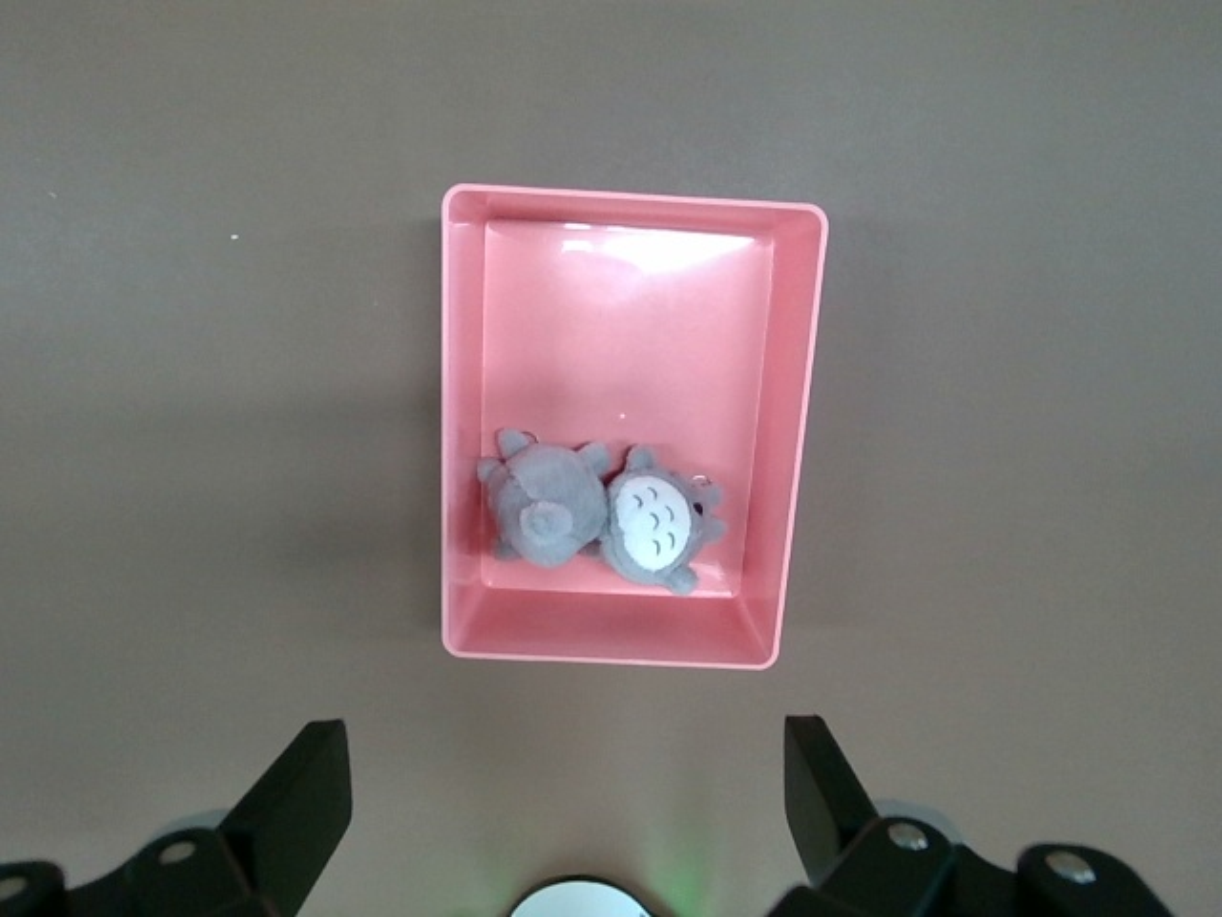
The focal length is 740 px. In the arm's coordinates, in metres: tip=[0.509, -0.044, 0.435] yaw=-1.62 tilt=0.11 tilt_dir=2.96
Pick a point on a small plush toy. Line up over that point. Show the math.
Small plush toy: pixel (545, 491)
Going straight down, the gripper lands at: (603, 413)
Offset right in the picture ≈ -0.041 m
Offset up in the picture ≈ -0.046 m
Picture right, in the arm's axes = (cos(yaw), sin(yaw)) = (cos(-1.62), sin(-1.62)) = (-0.049, -0.999)
Picture up, in the arm's axes = (-sin(yaw), cos(yaw)) = (0.999, -0.049)
Move = offset right × picture right + offset up × picture up = -0.041 × (-0.049, -0.999) + (-0.046) × (0.999, -0.049) = (-0.044, 0.043) m
Goal = tip + move = (0.509, -0.044) + (-0.044, 0.043) = (0.465, -0.001) m
Distance to move = √((-0.044)² + 0.043²) = 0.062 m
Lined up already (within 0.02 m)? 0.062 ≥ 0.02, so no
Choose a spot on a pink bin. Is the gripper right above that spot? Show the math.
Pink bin: pixel (621, 319)
Going straight down, the gripper lands at: (603, 413)
Offset right in the picture ≈ 0.015 m
Offset up in the picture ≈ 0.073 m
Picture right, in the arm's axes = (cos(yaw), sin(yaw)) = (cos(-1.62), sin(-1.62)) = (-0.049, -0.999)
Picture up, in the arm's axes = (-sin(yaw), cos(yaw)) = (0.999, -0.049)
Move = offset right × picture right + offset up × picture up = 0.015 × (-0.049, -0.999) + 0.073 × (0.999, -0.049) = (0.072, -0.019) m
Goal = tip + move = (0.509, -0.044) + (0.072, -0.019) = (0.581, -0.063) m
Distance to move = √(0.072² + (-0.019)²) = 0.074 m
Lined up (within 0.02 m)? 0.074 ≥ 0.02, so no
